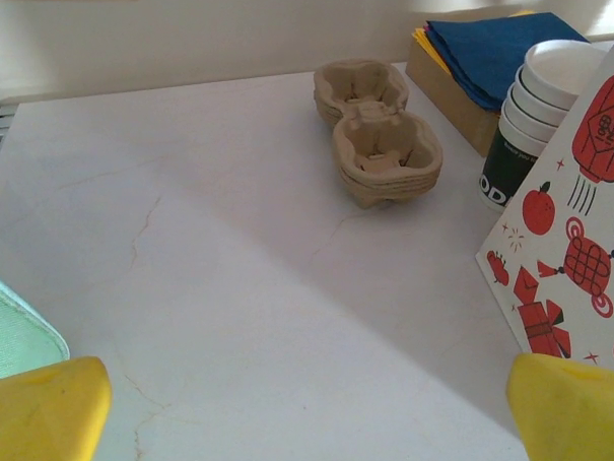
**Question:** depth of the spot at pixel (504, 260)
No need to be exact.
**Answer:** approx. 36 centimeters

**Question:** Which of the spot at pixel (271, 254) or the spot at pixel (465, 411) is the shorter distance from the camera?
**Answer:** the spot at pixel (465, 411)

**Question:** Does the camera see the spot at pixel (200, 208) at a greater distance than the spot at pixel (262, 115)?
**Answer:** no

